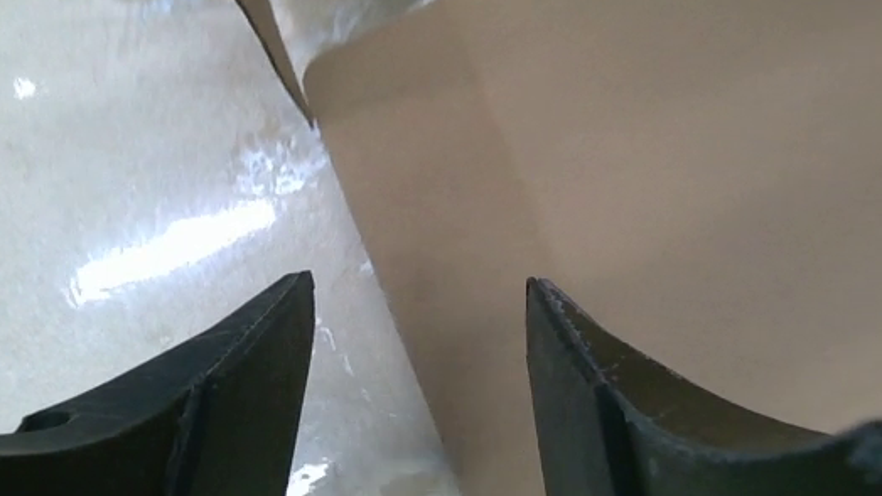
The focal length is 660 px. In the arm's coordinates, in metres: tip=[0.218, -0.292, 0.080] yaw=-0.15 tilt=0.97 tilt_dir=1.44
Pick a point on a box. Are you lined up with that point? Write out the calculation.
Box: pixel (685, 97)
Where the gripper would land, going straight down: (433, 286)
Gap right in the picture ~ 0.086 m
Gap up in the picture ~ 0.065 m
Picture right, in the arm's axes = (cos(yaw), sin(yaw)) = (cos(-0.15), sin(-0.15)) = (0.989, -0.149)
Picture up, in the arm's axes = (-sin(yaw), cos(yaw)) = (0.149, 0.989)
Move = gap right * picture right + gap up * picture up = 0.086 * (0.989, -0.149) + 0.065 * (0.149, 0.989) = (0.095, 0.051) m
Target = tip + move = (0.218, -0.292) + (0.095, 0.051) = (0.313, -0.241) m
Length of the move = sqrt(0.095**2 + 0.051**2) = 0.108 m
Lined up (within 0.02 m)? 0.108 >= 0.02, so no
